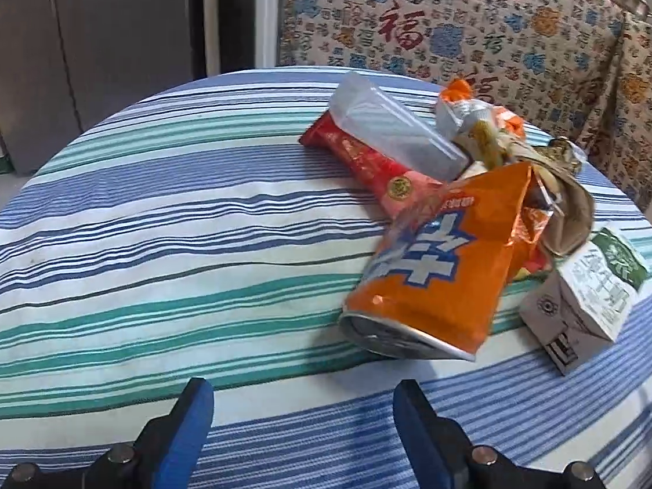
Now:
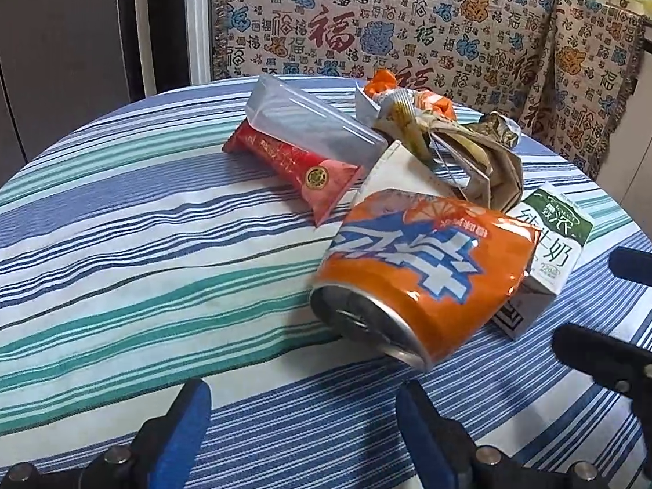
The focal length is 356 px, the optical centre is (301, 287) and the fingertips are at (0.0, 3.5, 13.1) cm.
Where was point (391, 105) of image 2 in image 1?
[474, 123]
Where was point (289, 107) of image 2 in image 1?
[377, 110]
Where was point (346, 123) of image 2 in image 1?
[429, 134]
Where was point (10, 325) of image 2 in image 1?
[67, 299]
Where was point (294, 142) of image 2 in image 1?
[378, 148]
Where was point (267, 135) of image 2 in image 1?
[351, 136]
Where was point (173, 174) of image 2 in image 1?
[249, 161]
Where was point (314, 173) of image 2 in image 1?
[397, 183]
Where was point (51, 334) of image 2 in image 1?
[114, 316]
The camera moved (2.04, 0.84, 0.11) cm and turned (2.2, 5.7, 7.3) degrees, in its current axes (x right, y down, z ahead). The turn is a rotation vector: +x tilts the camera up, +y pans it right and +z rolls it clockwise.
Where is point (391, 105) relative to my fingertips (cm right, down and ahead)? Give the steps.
In image 1: (474, 123)
Lens distortion: too large to triangulate
Depth ≈ 21.6 cm
Right of the camera ≈ 6.2 cm
Down from the camera ≈ -12.5 cm
Offset = (right, down, depth) - fingertips = (6.2, -12.5, 21.6) - (0.0, 3.5, 13.1) = (6.2, -16.0, 8.5) cm
Would the fingertips close on that exact spot? no
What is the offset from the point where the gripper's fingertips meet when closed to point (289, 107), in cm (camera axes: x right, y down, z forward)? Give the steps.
In image 1: (377, 110)
Lens distortion: too large to triangulate
Depth ≈ 19.0 cm
Right of the camera ≈ -0.7 cm
Down from the camera ≈ -10.6 cm
Offset = (right, down, depth) - fingertips = (-0.7, -10.6, 19.0) - (0.0, 3.5, 13.1) = (-0.7, -14.1, 5.9) cm
Would the fingertips close on that exact spot? no
